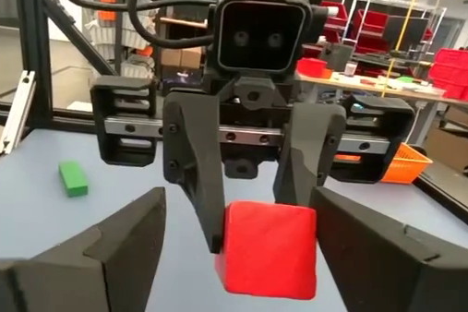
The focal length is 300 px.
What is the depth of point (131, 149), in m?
0.199
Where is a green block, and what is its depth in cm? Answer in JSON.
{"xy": [73, 176], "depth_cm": 39.9}
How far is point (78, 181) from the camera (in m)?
0.392
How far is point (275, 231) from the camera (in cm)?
10.1
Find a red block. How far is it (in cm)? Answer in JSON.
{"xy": [266, 259], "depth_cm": 9.9}
